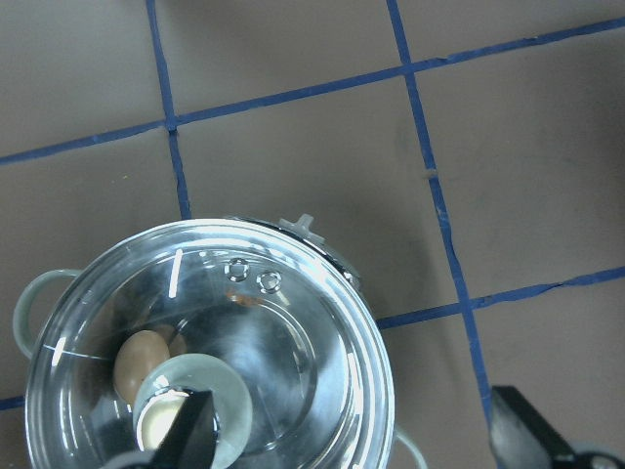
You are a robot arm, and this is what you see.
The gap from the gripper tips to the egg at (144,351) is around 250 mm.
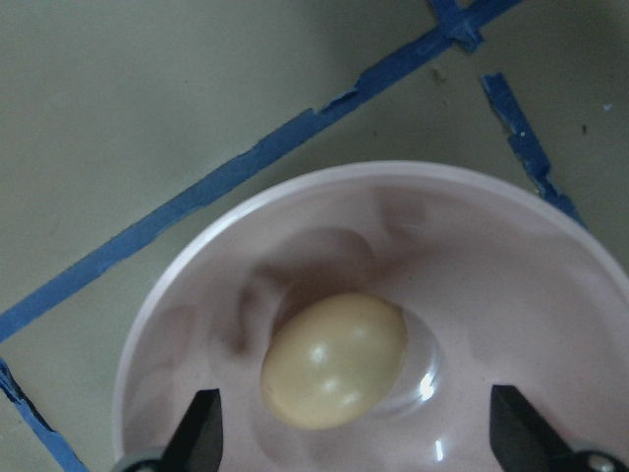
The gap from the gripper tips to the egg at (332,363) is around 17 mm.
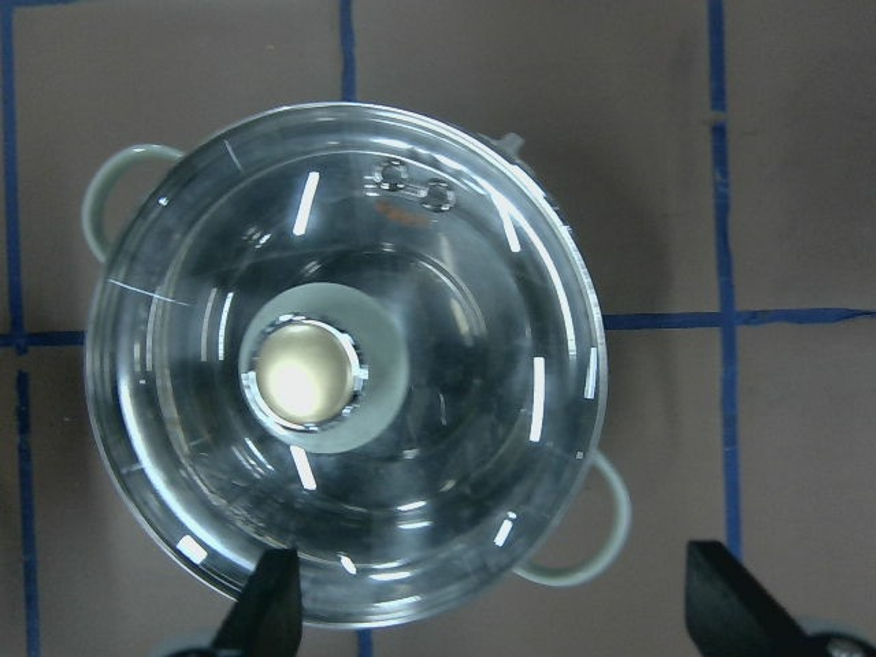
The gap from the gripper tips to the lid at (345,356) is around 98 mm.
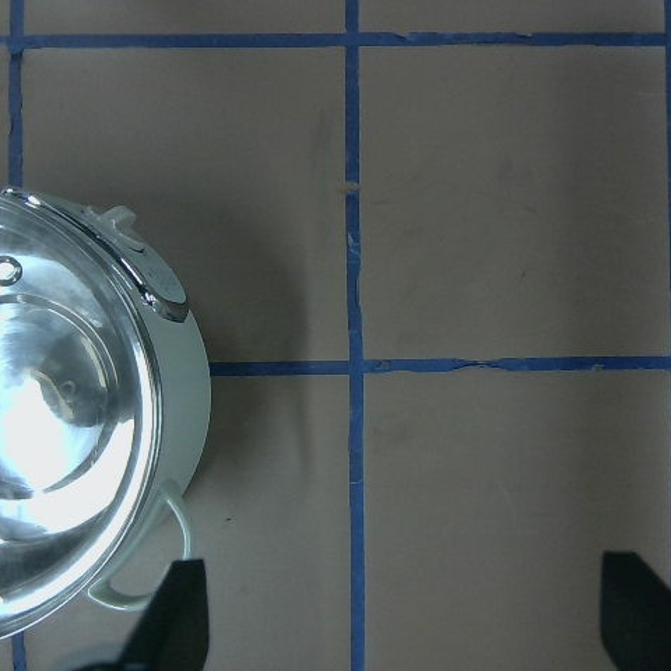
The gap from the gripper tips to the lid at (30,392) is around 321 mm.
